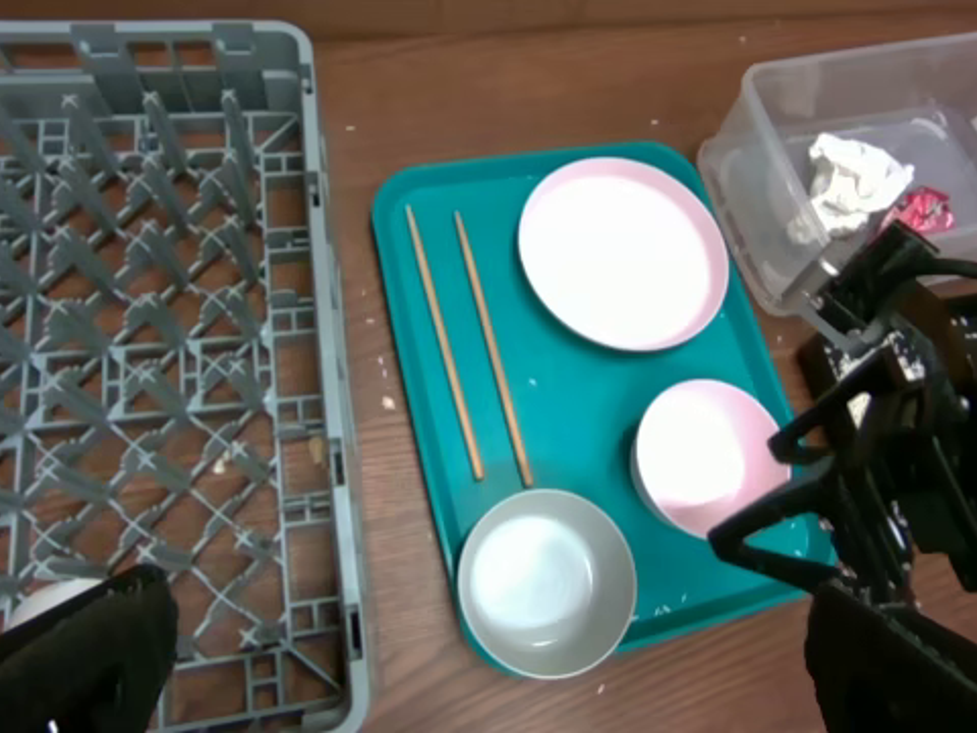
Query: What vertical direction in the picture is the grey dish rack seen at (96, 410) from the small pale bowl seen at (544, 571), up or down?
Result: up
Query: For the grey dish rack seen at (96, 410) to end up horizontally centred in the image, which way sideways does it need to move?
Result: right
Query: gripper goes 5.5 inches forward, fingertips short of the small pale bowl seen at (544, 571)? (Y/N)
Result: Y.
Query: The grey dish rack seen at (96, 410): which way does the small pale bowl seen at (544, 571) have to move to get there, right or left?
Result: left
